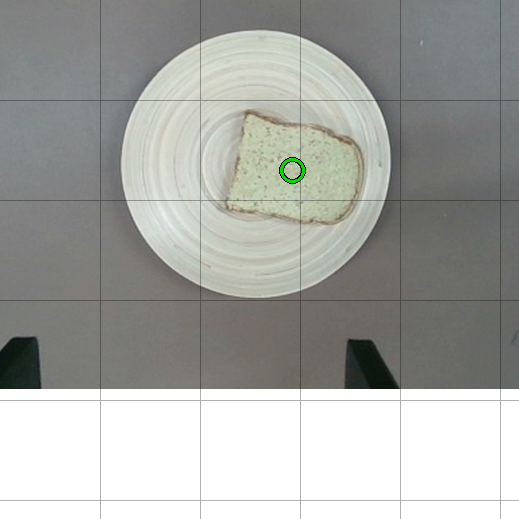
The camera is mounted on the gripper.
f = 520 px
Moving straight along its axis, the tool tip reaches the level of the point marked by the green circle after 17.0 in.
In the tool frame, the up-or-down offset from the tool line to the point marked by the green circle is 1.1 in up.
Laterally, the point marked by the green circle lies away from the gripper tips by 3.4 in to the right.
